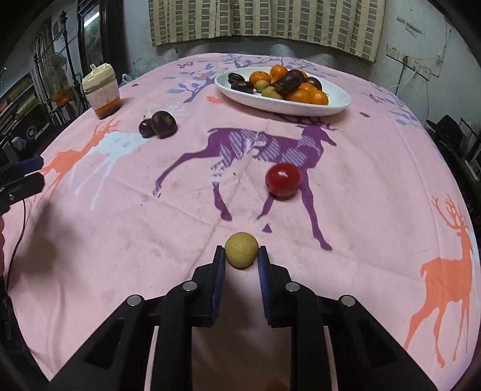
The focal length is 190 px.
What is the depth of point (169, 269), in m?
0.122
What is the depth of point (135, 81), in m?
0.424
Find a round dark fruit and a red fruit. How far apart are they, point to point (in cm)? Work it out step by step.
Round dark fruit: pixel (311, 80), depth ≈ 27.8 cm
Red fruit: pixel (283, 177), depth ≈ 14.8 cm
Gap across the image ≈ 23.7 cm
Depth gap = 27.8 − 14.8 = 13.0 cm
Distance = √(gap across the image² + depth gap²) = √(23.7² + 13.0²) = 27.0 cm
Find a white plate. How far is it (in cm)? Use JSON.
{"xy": [339, 99], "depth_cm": 27.7}
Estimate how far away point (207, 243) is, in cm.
13.7
